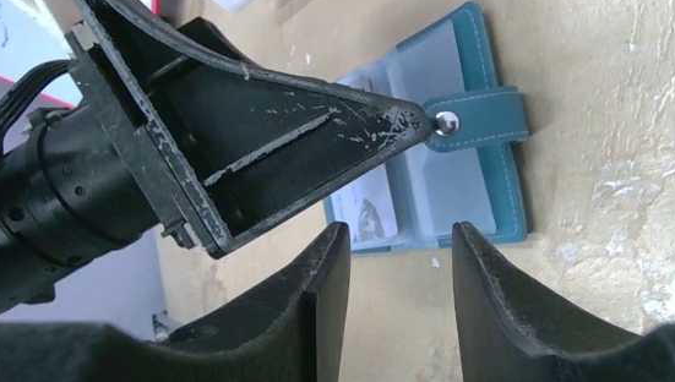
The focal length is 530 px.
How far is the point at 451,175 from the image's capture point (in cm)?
24.1

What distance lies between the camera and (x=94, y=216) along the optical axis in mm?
218

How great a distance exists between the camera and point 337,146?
0.617 feet

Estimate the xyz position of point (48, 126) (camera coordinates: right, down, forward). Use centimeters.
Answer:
(-11.3, -2.6, 22.4)

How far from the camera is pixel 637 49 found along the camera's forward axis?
6.61 inches

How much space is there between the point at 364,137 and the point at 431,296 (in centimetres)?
12.6

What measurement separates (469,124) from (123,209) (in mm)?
139

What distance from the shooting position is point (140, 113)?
190 mm

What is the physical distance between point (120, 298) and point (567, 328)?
79.9cm

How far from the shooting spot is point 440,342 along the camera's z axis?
279mm

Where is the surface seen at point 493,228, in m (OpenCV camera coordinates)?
(0.067, 0.016, 0.222)

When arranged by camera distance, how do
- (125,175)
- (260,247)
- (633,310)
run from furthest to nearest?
(260,247) → (125,175) → (633,310)

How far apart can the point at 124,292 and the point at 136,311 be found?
0.03 m

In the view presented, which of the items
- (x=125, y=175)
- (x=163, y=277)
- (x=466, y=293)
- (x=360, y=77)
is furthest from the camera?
(x=163, y=277)

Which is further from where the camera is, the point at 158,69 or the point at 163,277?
the point at 163,277

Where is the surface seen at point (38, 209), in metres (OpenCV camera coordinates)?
(-0.112, 0.007, 0.216)

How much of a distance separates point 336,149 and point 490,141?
62 millimetres

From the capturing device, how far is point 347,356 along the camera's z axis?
36.5 cm

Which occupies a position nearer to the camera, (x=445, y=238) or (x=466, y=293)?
(x=466, y=293)

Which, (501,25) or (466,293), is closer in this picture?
(466,293)

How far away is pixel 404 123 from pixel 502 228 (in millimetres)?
68

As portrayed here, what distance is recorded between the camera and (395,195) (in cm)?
27.5

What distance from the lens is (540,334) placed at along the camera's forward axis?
70 mm
